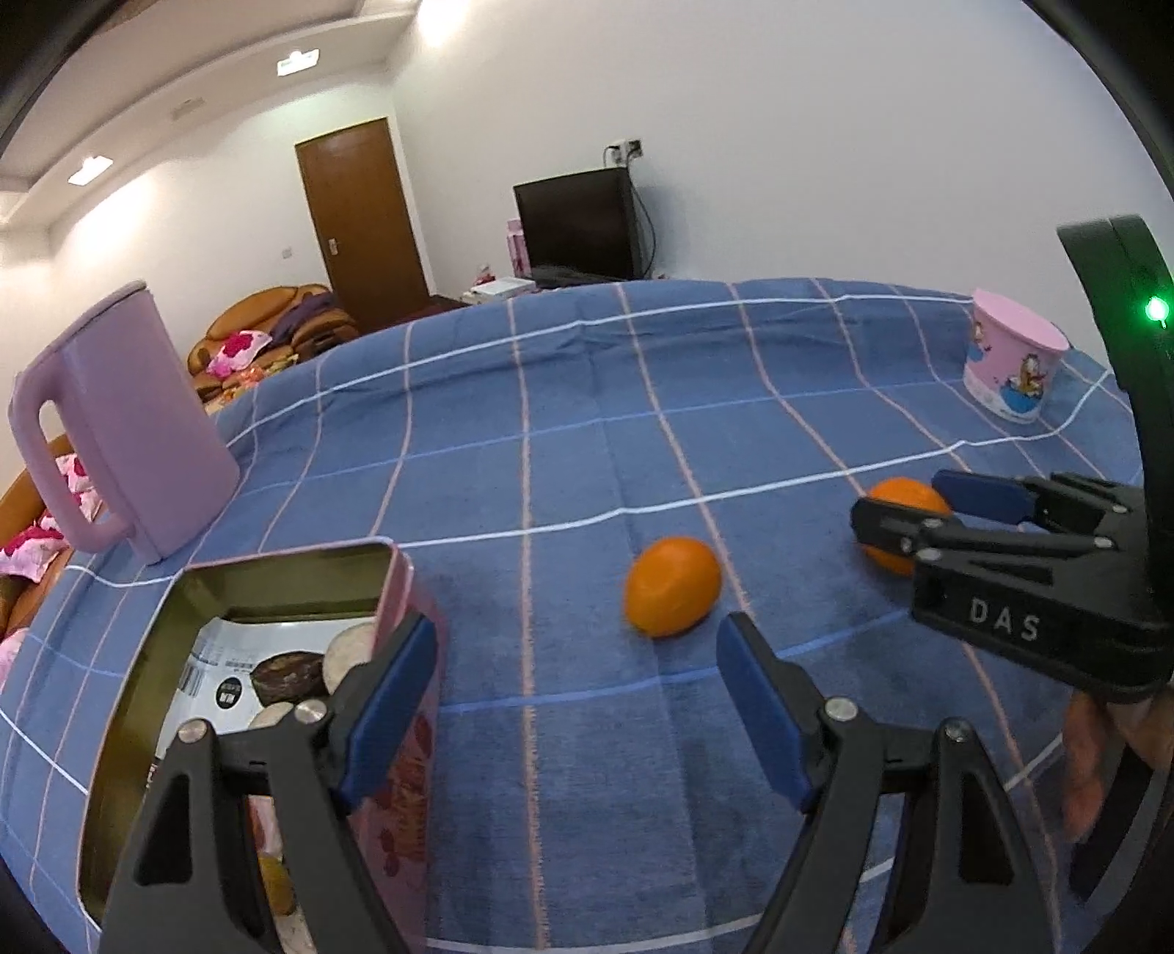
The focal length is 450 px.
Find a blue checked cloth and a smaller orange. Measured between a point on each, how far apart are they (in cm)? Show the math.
Blue checked cloth: pixel (527, 442), depth ≈ 28.4 cm
Smaller orange: pixel (674, 581), depth ≈ 15.3 cm
Offset across the image ≈ 9.2 cm
Depth offset = 28.4 - 15.3 = 13.1 cm
Total distance = √(offset across the image² + depth offset²) = √(9.2² + 13.1²) = 16.0 cm
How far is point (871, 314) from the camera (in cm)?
29.7
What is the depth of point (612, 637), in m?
0.167
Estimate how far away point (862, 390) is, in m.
0.282
